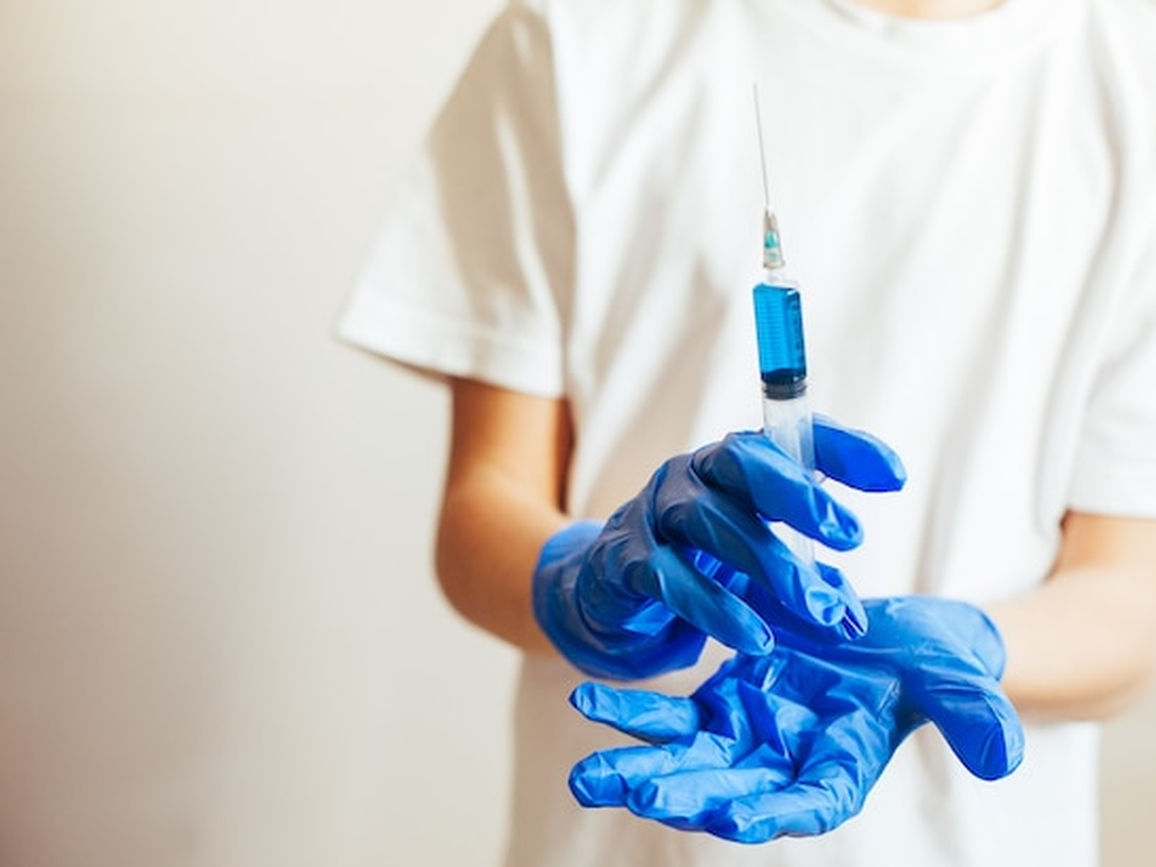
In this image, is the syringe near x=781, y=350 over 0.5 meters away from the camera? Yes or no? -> yes
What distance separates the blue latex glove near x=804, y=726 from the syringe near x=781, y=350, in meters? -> approx. 0.130 meters
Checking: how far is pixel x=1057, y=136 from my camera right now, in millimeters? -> approx. 885 millimeters
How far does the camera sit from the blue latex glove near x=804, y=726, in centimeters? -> approx. 76.5 centimeters
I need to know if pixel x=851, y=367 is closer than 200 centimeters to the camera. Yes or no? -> yes
